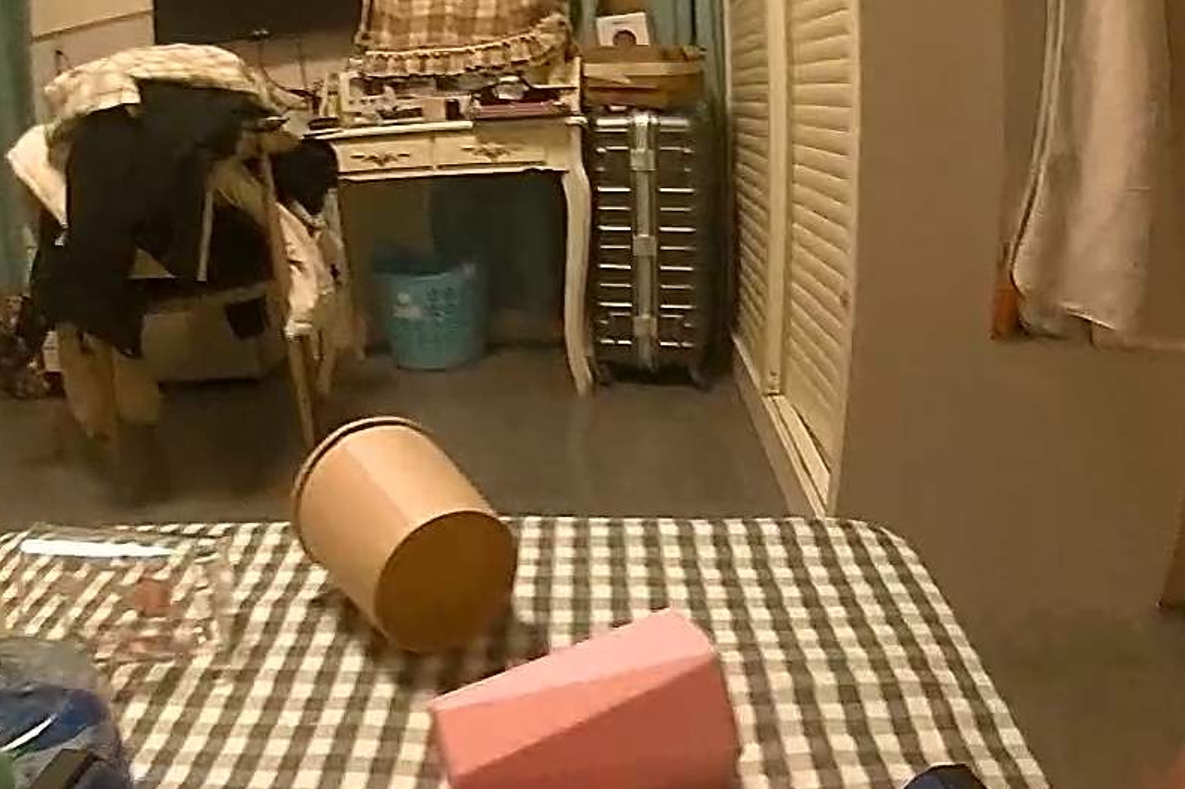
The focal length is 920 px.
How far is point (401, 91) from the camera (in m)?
2.316
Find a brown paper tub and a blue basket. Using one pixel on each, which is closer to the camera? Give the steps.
Brown paper tub: pixel (387, 514), depth: about 39.3 cm
Blue basket: pixel (429, 299), depth: about 248.1 cm
Compare the depths: 39.3 < 248.1
Answer: brown paper tub
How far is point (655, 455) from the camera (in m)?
1.958
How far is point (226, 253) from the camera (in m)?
1.786
